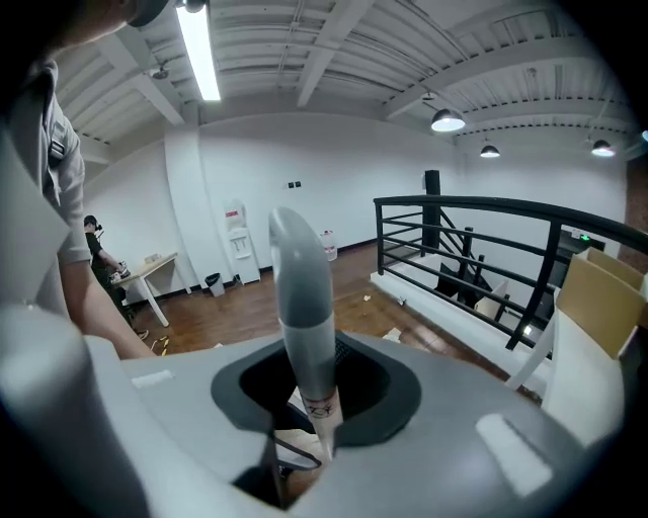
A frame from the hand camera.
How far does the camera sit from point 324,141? Around 2.334 m.
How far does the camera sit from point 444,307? Around 1.033 m.
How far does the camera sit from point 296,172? Around 2.370 m.
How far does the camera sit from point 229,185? Around 2.063 m.
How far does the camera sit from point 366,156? Around 2.650 m.
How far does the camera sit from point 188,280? Around 2.175 m.
